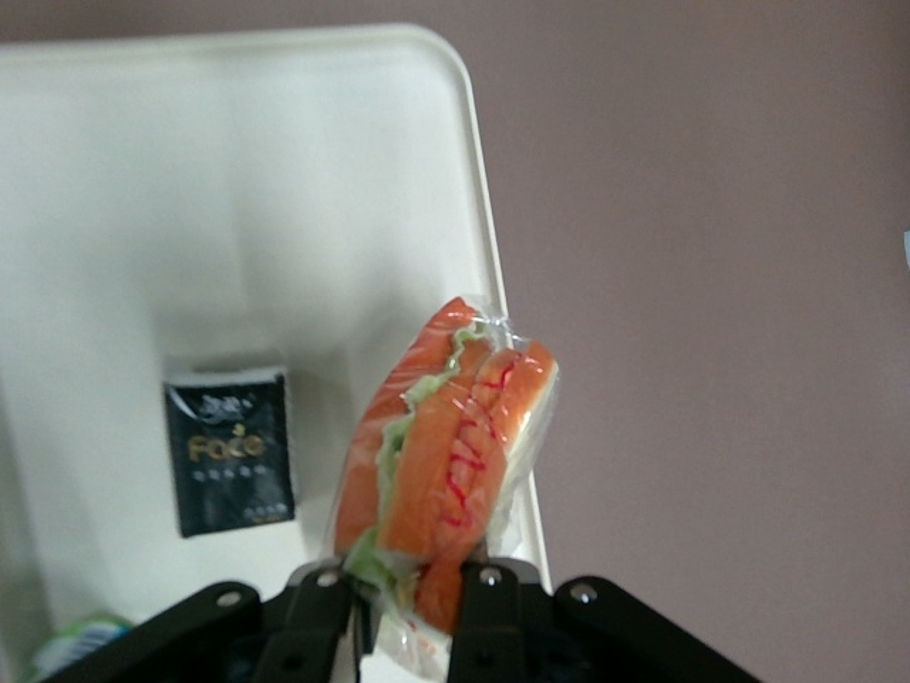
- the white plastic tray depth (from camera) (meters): 0.28
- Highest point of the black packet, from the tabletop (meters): 0.03
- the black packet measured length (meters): 0.07
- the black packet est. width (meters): 0.05
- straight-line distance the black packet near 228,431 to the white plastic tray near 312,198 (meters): 0.12
